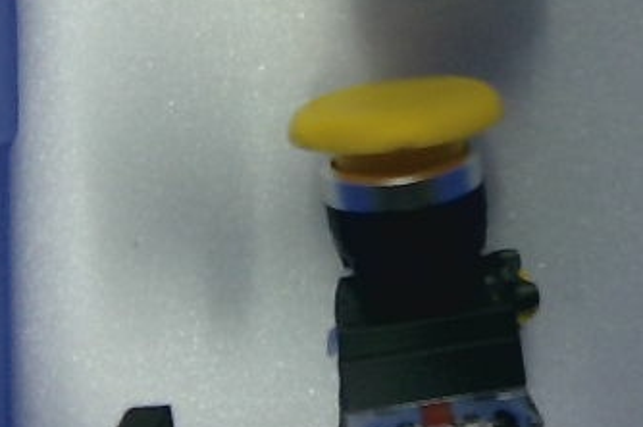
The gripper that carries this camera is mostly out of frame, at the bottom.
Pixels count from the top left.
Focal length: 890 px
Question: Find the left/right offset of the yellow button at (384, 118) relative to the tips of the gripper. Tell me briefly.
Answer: From here, 1.3 centimetres left.

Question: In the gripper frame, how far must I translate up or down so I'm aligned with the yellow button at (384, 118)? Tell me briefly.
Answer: 5.5 centimetres up relative to the gripper axis.

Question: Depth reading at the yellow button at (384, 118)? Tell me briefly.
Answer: It's about 15.3 centimetres away.

